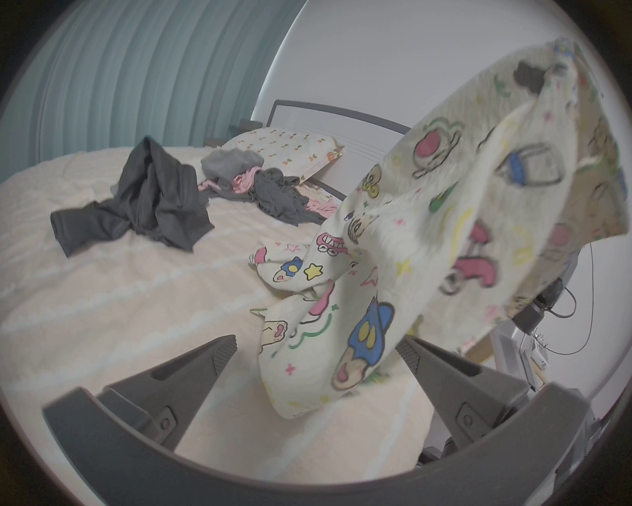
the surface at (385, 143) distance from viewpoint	26 in
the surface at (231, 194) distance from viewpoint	17 in
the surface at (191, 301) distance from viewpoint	7 in
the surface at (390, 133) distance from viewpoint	25 in
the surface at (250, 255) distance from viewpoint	10 in
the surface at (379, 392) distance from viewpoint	6 in
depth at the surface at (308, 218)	18 in
